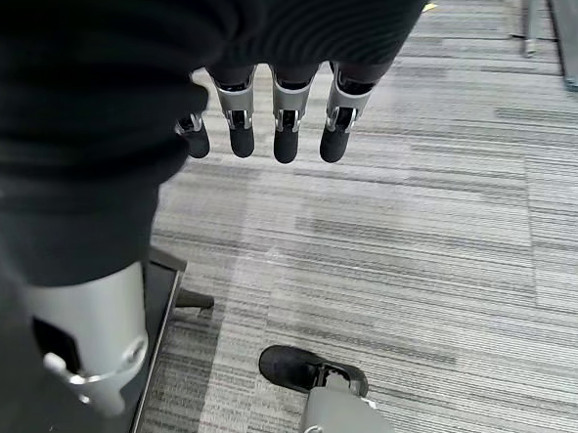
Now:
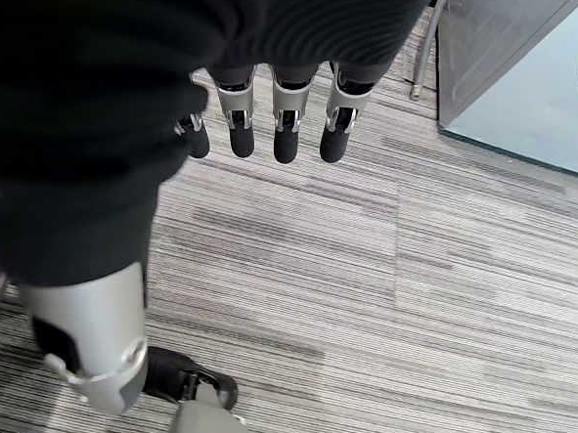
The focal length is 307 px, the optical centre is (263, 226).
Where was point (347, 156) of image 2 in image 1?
[453, 139]
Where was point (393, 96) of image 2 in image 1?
[501, 58]
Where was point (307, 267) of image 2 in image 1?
[423, 267]
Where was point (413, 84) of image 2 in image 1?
[524, 39]
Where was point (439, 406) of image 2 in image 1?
out of view
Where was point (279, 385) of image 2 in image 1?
[407, 391]
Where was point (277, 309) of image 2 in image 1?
[395, 314]
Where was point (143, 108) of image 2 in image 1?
on the gripper
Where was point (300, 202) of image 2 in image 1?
[405, 198]
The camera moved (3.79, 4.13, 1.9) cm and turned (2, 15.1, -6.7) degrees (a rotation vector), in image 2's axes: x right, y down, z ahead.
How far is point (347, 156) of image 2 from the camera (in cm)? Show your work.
Same point in image 1: (453, 139)
Lens distortion: small
Corrected for the turn = (453, 139) rotated by (-2, -15.1, 6.7) degrees = (361, 175)
Shift in y = 175 − 156 = 19 px
Pixels from centre = 175 − 226 = -51 px
Depth = (focal length × move down − pixels from centre × move ahead) / shift = (307 × 4.13 − (-51) × 1.9) / 19 = (1267.91 − (-96.9)) / 19 = 1364.81 / 19 = 71.8 cm
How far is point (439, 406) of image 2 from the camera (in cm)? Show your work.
Same point in image 1: out of view, so can't triangulate
Estimated depth ≈ 54.2 cm
